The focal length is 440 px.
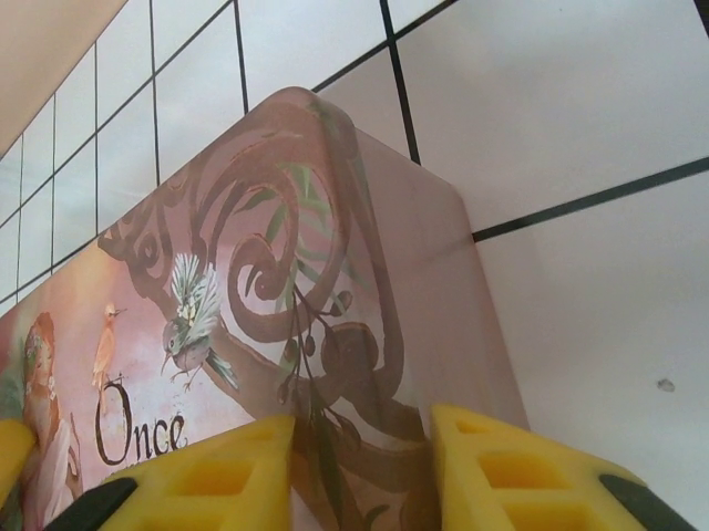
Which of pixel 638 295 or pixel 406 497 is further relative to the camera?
pixel 638 295

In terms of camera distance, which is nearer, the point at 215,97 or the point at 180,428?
the point at 180,428

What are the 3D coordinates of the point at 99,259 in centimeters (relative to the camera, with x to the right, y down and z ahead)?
(-9.8, -0.4, 16.6)

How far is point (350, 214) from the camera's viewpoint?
9.6 centimetres

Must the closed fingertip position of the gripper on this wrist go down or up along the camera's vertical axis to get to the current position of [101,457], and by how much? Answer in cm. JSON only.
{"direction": "down", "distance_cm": 3.1}

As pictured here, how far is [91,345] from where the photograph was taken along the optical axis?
164 mm

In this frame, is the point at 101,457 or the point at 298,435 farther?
the point at 101,457

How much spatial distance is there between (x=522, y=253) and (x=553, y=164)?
0.032 metres

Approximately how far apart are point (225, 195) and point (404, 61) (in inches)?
4.47

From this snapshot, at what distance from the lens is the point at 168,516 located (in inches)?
2.28

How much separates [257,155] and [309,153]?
1.9 centimetres

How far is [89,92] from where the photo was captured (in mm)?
406

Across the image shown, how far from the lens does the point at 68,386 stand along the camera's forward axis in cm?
17.1

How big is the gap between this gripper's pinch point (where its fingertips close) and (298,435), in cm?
1.4

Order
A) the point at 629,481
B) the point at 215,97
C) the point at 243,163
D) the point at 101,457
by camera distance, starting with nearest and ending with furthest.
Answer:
the point at 629,481 < the point at 243,163 < the point at 101,457 < the point at 215,97

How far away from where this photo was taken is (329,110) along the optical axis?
0.340 feet

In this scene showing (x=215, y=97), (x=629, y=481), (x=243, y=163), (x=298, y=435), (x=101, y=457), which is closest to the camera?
(x=629, y=481)

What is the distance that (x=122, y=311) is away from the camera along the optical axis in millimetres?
152

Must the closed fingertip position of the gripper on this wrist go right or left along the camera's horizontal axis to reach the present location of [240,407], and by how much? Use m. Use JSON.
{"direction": "left", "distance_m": 0.030}

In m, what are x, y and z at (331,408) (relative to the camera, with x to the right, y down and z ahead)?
(-0.005, 0.028, 0.089)

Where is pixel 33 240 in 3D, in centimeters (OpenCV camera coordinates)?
(-34.1, -3.1, 46.1)

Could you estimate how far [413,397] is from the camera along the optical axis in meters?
0.087

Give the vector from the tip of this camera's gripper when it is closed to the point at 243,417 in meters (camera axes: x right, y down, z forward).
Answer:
(-0.030, 0.002, 0.015)

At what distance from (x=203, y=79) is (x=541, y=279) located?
0.250 meters

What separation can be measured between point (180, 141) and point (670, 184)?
0.277 meters

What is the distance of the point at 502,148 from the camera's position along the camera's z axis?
6.25 inches
